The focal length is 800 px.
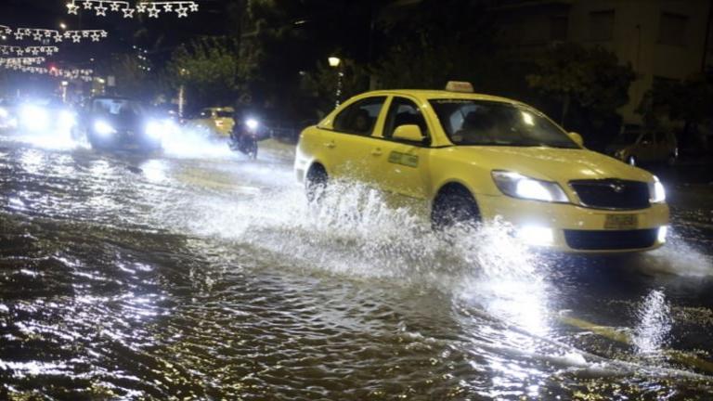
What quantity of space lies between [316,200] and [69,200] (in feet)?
10.4

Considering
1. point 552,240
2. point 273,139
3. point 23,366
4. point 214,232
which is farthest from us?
point 273,139

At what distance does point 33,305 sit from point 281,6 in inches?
1583

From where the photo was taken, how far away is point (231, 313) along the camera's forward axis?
17.1ft

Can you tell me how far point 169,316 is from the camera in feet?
16.6

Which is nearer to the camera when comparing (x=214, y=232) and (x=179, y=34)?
(x=214, y=232)

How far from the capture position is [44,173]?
13.2 metres

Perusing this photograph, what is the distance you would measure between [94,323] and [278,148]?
2787 cm

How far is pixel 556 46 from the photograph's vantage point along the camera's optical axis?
3152 centimetres

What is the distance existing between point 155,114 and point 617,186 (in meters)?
16.5

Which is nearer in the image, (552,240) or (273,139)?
(552,240)

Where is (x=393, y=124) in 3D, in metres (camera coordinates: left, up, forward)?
(-0.39, 0.80, 8.41)

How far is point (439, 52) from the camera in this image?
32219mm

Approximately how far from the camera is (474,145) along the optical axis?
7.43 meters

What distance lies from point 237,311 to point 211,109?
25.5m

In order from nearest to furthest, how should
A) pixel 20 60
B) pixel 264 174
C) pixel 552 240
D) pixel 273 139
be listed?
1. pixel 552 240
2. pixel 264 174
3. pixel 273 139
4. pixel 20 60

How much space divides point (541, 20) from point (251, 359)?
1364 inches

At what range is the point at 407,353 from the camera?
4527mm

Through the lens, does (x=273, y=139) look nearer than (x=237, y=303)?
No

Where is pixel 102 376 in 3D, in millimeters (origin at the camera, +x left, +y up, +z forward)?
(1253, -868, 3941)

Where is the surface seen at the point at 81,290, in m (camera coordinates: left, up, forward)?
(1.92, -0.62, 5.56)

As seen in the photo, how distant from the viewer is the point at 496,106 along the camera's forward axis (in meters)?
8.32

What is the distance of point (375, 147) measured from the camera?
827cm
